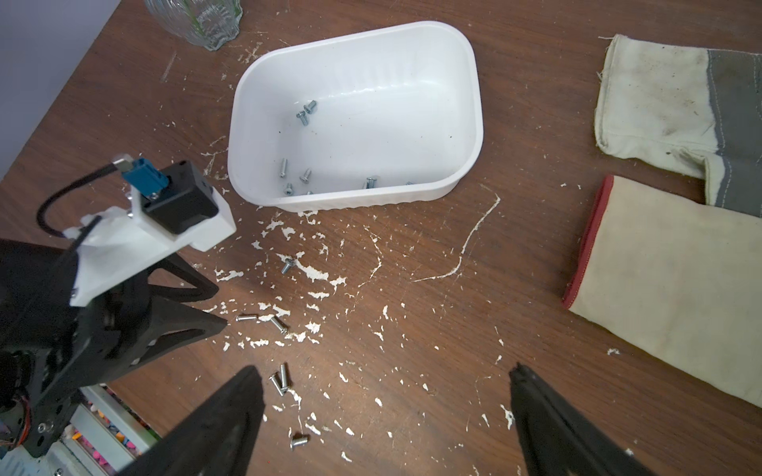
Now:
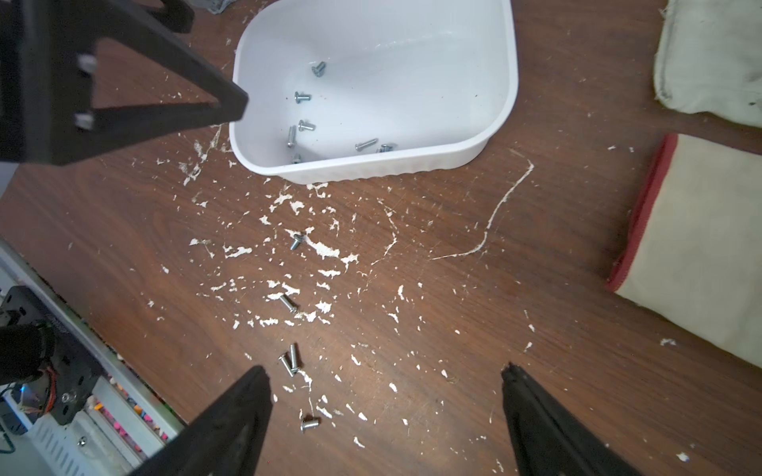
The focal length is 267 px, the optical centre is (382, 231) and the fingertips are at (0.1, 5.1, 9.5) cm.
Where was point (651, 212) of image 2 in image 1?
[595, 240]
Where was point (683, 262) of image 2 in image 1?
[620, 283]
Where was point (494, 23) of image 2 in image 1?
[463, 80]
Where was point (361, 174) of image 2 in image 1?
[349, 204]
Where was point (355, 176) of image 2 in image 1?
[343, 206]
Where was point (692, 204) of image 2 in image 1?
[626, 234]
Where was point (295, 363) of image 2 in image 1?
[285, 383]
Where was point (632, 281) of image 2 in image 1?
[582, 299]
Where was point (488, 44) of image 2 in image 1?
[459, 94]
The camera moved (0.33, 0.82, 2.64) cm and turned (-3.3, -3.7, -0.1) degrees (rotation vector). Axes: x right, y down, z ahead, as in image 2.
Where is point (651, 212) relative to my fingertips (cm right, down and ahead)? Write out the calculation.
Match in image 1: (595, 240)
Lens distortion: small, but non-square pixels can throw off triangulation
Depth by eye ≈ 19.7 cm
Right of the camera = (x - centre x) × depth / focal length = (651 - 382) × 19.7 / 267 = 19.8 cm
Down from the camera = (y - centre y) × depth / focal length = (212 - 231) × 19.7 / 267 = -1.4 cm
From the fingertips = (right, down, depth) - fingertips = (19.8, -1.4, 19.7) - (0.1, 5.1, 9.5) = (19.7, -6.5, 10.2) cm
Between the fingers? no
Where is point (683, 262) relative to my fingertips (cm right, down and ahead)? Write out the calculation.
Match in image 1: (620, 283)
Lens distortion: small
Corrected for the turn = (620, 283) rotated by (3.3, 3.7, 0.1) degrees = (650, 270)
Shift in x = 650 - 683 = -33 px
Pixels from centre = 650 - 382 = 268 px
Depth = (focal length × move right - pixels from centre × move ahead) / shift = (267 × 0.33 - 268 × 2.64) / (-33) = (88.11 - 707.52) / (-33) = -619.41 / (-33) = 18.8 cm
Right of the camera = (x - centre x) × depth / focal length = (683 - 382) × 18.8 / 267 = 21.2 cm
Down from the camera = (y - centre y) × depth / focal length = (262 - 231) × 18.8 / 267 = 2.2 cm
From the fingertips = (right, down, depth) - fingertips = (21.2, 2.2, 18.8) - (0.1, 5.1, 9.5) = (21.1, -2.9, 9.3) cm
Between the fingers? no
